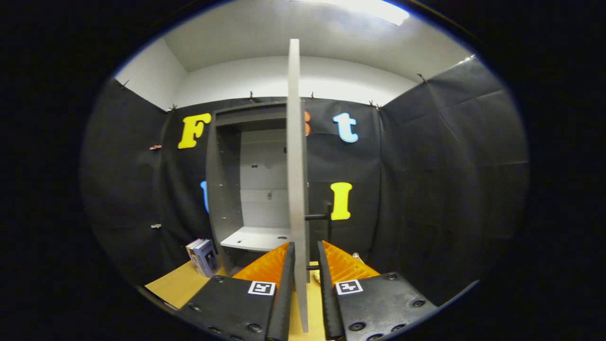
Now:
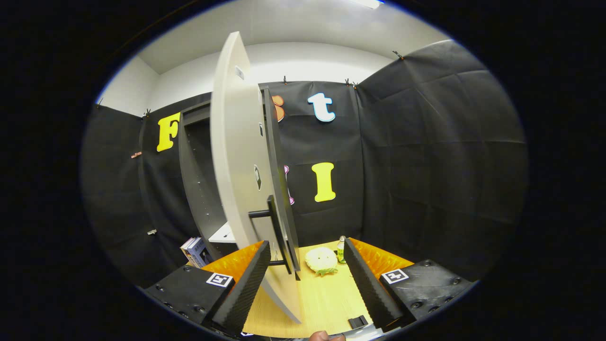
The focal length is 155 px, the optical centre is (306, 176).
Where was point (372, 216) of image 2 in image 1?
[382, 238]
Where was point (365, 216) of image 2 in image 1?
[376, 238]
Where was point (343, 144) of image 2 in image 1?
[363, 166]
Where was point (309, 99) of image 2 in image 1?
[335, 118]
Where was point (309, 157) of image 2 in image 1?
[329, 175]
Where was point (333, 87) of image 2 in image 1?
[357, 108]
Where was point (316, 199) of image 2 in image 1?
[332, 217]
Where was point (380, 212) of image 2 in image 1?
[392, 234]
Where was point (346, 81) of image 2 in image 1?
[370, 103]
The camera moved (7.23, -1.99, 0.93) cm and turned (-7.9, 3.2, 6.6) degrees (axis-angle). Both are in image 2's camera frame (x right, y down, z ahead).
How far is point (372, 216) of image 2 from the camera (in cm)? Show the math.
Match in image 1: (382, 238)
Lens distortion: too large to triangulate
Depth ≈ 111.4 cm
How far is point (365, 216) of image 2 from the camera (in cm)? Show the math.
Match in image 1: (376, 238)
Lens distortion: too large to triangulate
Depth ≈ 118.2 cm
